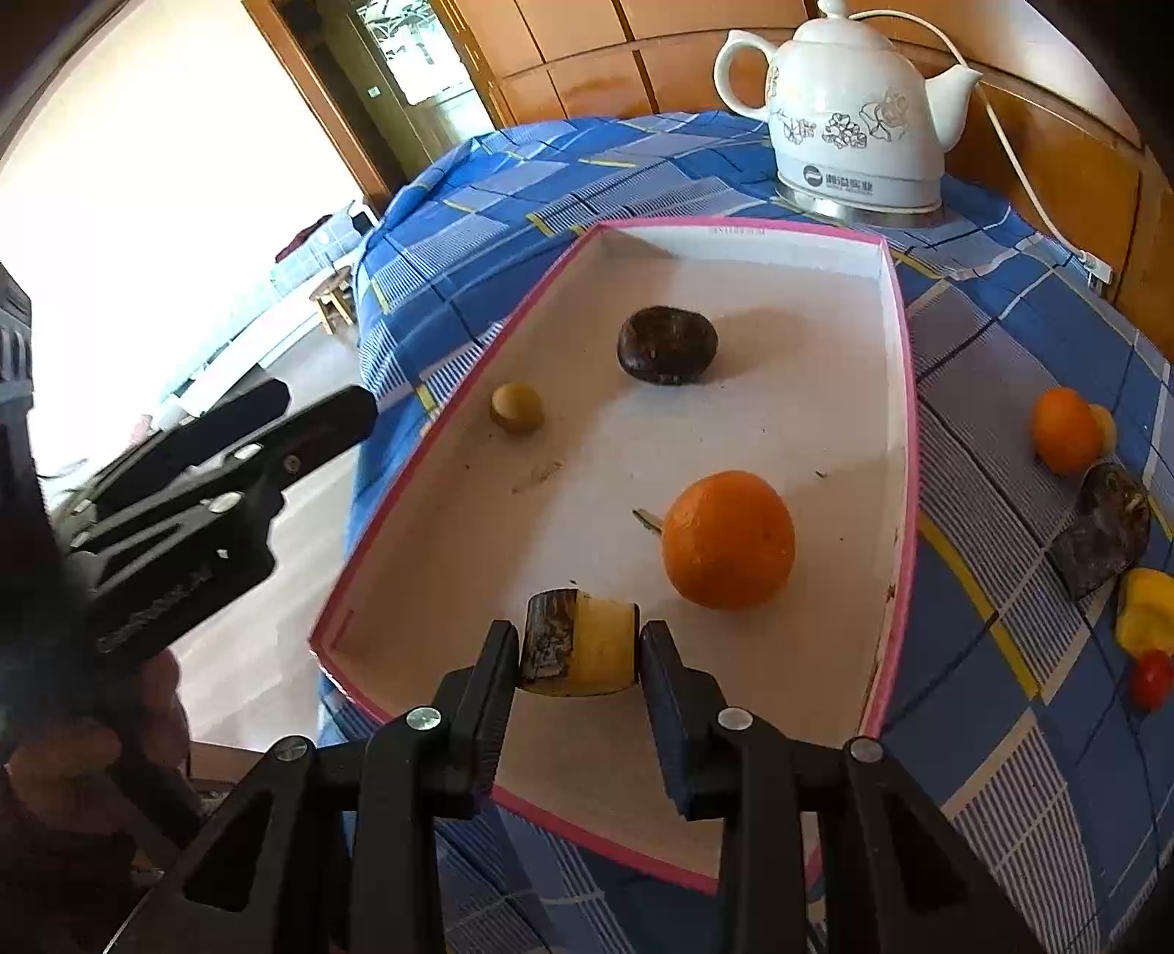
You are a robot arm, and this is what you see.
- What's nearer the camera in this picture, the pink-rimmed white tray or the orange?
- the orange
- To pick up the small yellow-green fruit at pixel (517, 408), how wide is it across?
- 2.4 cm
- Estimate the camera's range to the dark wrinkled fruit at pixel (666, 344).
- 17.8 cm
